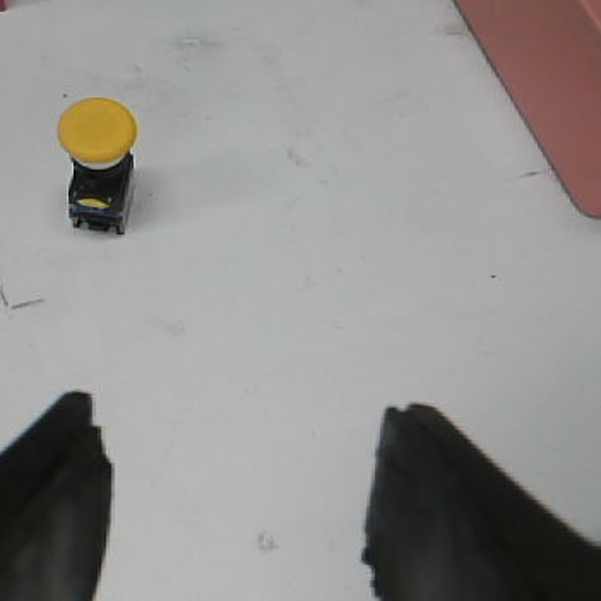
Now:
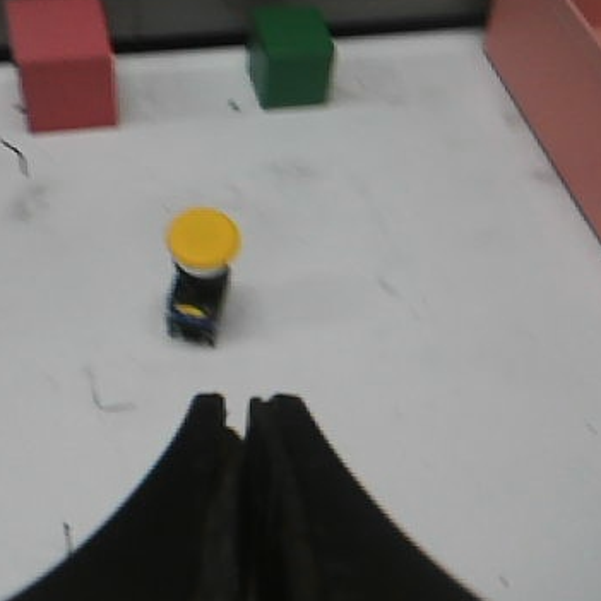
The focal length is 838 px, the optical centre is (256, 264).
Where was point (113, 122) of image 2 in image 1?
[1, 5]
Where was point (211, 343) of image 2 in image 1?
[118, 231]
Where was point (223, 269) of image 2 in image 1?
[123, 159]
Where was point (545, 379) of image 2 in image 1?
[455, 239]
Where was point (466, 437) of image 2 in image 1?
[378, 303]
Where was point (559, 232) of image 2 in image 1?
[470, 88]
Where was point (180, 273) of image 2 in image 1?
[78, 166]
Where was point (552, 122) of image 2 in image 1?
out of view
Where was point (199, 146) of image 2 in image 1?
[94, 25]
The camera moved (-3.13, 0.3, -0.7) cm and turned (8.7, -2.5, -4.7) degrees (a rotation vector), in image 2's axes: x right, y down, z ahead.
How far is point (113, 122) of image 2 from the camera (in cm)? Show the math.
In image 1: (1, 5)
Lens distortion: small
Corrected for the turn = (1, 5) rotated by (-8.7, 2.5, 4.7) degrees = (65, 124)
Shift in x = 65 - 113 = -48 px
Pixels from centre = 65 - 256 = -191 px
Depth = (focal length * move right - pixels from centre * move ahead) / shift = (838 * (-3.13) - (-191) * (-0.7)) / (-48) = (-2622.94 - 133.7) / (-48) = -2756.64 / (-48) = 57.4 cm
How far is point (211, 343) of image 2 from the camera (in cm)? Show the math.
In image 1: (118, 231)
Lens distortion: small
Corrected for the turn = (118, 231) rotated by (-8.7, 2.5, 4.7) degrees = (153, 349)
Shift in x = 153 - 211 = -58 px
Pixels from centre = 153 - 256 = -103 px
Depth = (focal length * move right - pixels from centre * move ahead) / shift = (838 * (-3.13) - (-103) * (-0.7)) / (-58) = (-2622.94 - 72.1) / (-58) = -2695.04 / (-58) = 46.5 cm
